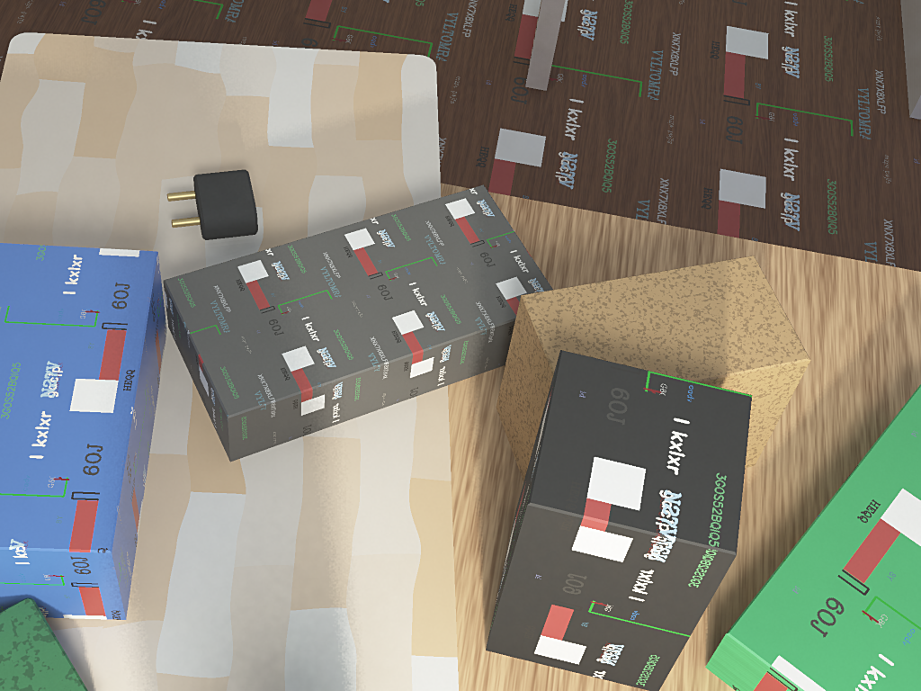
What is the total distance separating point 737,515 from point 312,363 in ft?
0.733

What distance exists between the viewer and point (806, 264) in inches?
29.73

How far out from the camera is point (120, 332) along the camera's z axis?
1.965 ft

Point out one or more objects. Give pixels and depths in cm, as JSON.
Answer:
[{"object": "box", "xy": [621, 521], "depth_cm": 49.1}]

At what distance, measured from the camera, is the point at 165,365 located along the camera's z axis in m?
0.667

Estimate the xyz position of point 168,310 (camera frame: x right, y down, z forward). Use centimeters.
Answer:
(-14.4, -1.7, 66.4)

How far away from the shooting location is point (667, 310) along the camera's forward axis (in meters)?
0.605

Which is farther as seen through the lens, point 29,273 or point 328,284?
point 328,284

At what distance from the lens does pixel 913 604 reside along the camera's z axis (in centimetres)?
59.0

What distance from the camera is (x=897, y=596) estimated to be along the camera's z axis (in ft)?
1.941

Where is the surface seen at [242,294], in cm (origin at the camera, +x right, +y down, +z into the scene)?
(-10.5, -2.5, 64.9)

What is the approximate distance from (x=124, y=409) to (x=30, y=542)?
71mm

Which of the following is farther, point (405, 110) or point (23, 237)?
point (405, 110)

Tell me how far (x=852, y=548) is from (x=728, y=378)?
0.098 m

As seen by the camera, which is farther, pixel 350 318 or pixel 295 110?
pixel 295 110

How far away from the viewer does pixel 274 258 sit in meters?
0.665

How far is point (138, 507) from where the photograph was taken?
0.608 m

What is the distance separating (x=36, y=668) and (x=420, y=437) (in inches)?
8.22
